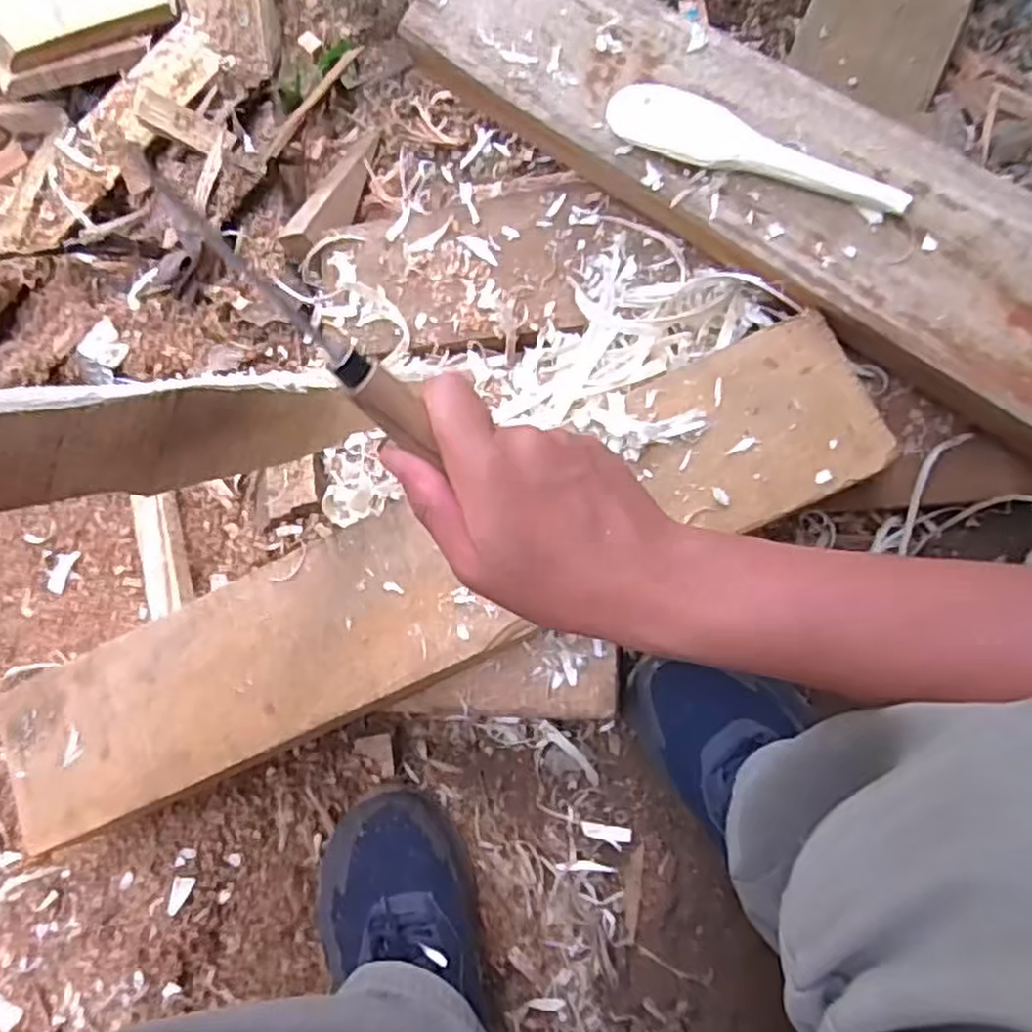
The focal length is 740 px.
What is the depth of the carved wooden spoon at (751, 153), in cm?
48.0
